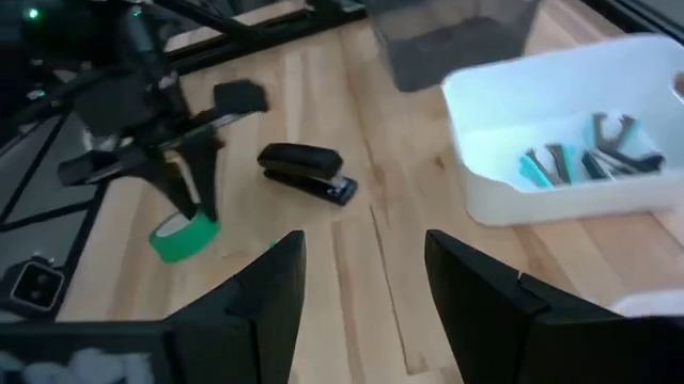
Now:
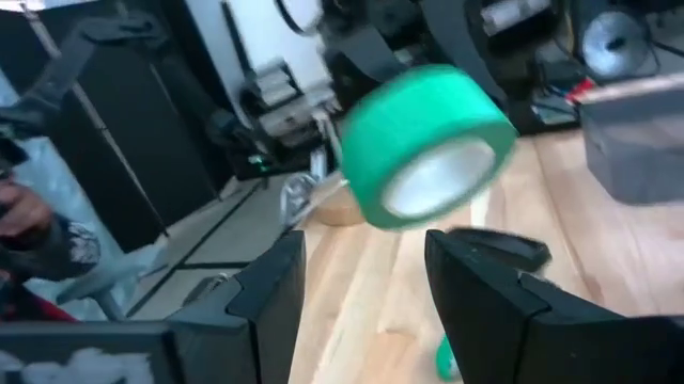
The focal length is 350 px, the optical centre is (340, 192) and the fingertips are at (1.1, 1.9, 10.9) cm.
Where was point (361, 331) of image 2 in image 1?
[203, 265]
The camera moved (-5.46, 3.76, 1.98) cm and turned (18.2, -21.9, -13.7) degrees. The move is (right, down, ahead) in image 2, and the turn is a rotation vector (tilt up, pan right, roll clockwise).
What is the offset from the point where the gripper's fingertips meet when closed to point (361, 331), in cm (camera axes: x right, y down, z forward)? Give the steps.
Match in image 1: (203, 265)
Lens distortion: small
Corrected for the turn = (203, 265) rotated by (-18.2, 21.9, 13.7) degrees = (309, 361)
Disparity in x = 309 - 361 = -52 px
Pixels from centre = 309 - 340 = -31 px
Depth = (focal length * move right - pixels from centre * move ahead) / disparity = (350 * (-5.46) - (-31) * 1.98) / (-52) = (-1911 - (-61.38)) / (-52) = -1849.62 / (-52) = 35.6 cm
Right of the camera = (x - centre x) * depth / focal length = (361 - 340) * 35.6 / 350 = 2.1 cm
Down from the camera = (y - centre y) * depth / focal length = (331 - 192) * 35.6 / 350 = 14.1 cm
Offset = (right, down, depth) - fingertips = (2.1, 14.1, 35.6) - (1.1, 1.9, 10.9) = (1.0, 12.2, 24.7) cm
Between the fingers? no
